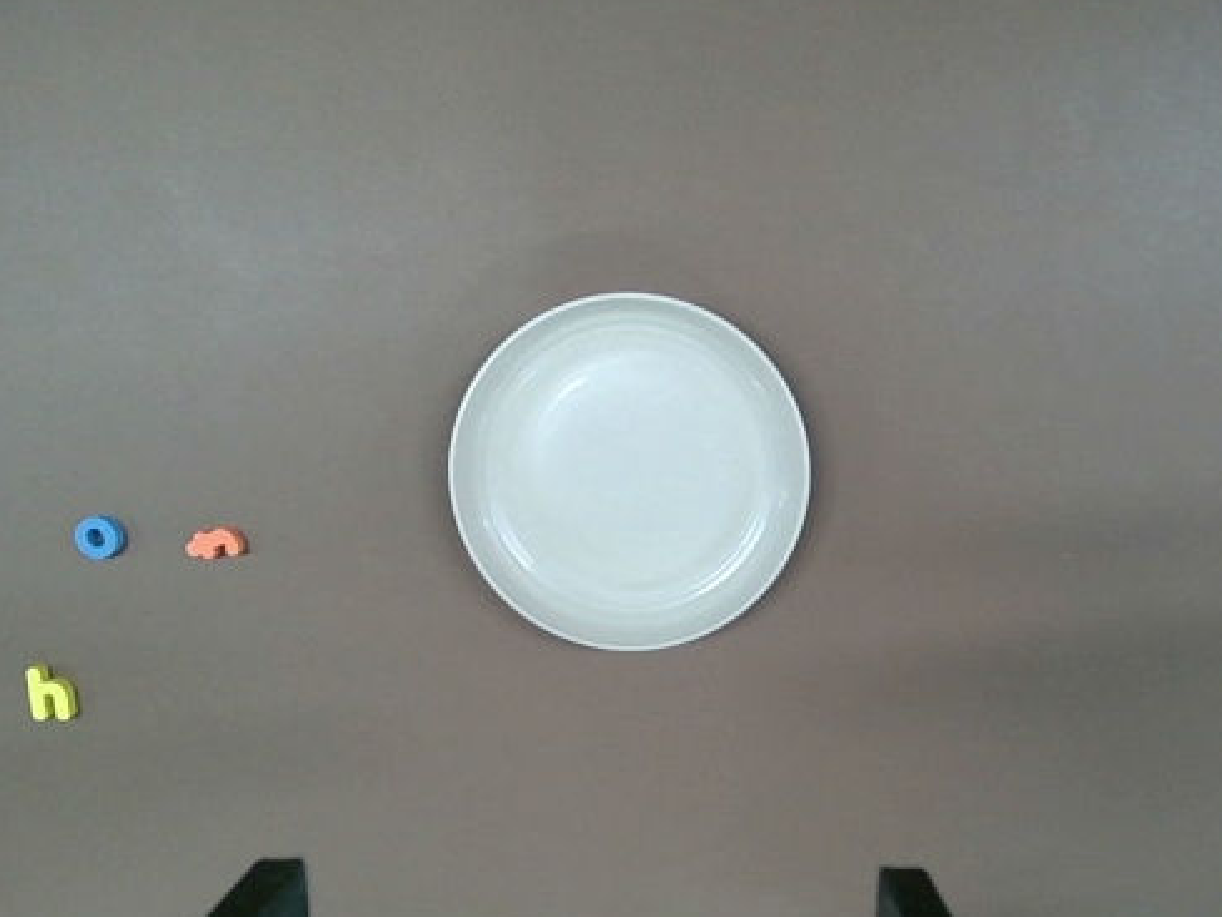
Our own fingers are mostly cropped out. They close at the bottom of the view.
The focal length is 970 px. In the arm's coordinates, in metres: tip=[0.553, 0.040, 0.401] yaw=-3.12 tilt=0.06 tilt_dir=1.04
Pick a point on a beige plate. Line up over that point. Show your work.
Beige plate: at (629, 472)
Going straight down, the gripper lands at: (661, 521)
Error right in the picture ≈ -0.017 m
Error up in the picture ≈ 0.028 m
Picture right, in the arm's axes = (cos(yaw), sin(yaw)) = (cos(-3.12), sin(-3.12)) = (-1.000, -0.022)
Picture up, in the arm's axes = (-sin(yaw), cos(yaw)) = (0.022, -1.000)
Move = error right × picture right + error up × picture up = -0.017 × (-1.000, -0.022) + 0.028 × (0.022, -1.000) = (0.018, -0.028) m
Goal = tip + move = (0.553, 0.040) + (0.018, -0.028) = (0.571, 0.012) m
Distance to move = √(0.018² + (-0.028)²) = 0.033 m
Lined up before the move (within 0.02 m)? 0.033 ≥ 0.02, so no
